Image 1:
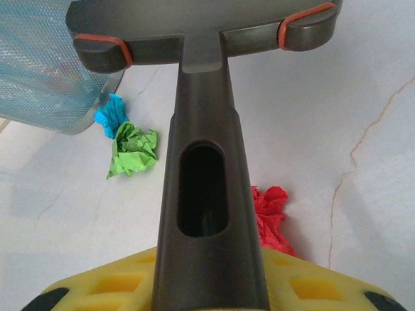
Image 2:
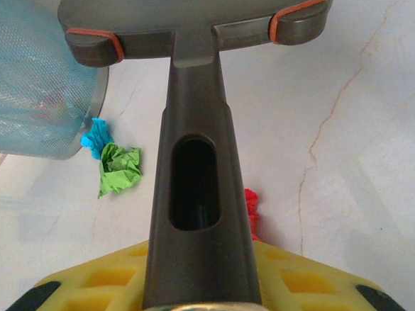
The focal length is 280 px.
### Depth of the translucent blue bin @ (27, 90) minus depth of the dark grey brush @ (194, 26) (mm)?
206

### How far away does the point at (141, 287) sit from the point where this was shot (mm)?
62

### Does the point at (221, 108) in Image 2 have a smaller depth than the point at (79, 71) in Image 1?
yep

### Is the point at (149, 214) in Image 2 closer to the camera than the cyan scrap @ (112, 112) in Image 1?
yep

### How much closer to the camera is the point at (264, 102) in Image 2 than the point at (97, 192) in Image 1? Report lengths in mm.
122

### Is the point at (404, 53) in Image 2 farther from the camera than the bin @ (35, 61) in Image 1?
nope

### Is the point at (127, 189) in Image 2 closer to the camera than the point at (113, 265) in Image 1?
nope

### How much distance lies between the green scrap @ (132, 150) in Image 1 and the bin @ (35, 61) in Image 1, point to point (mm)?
147

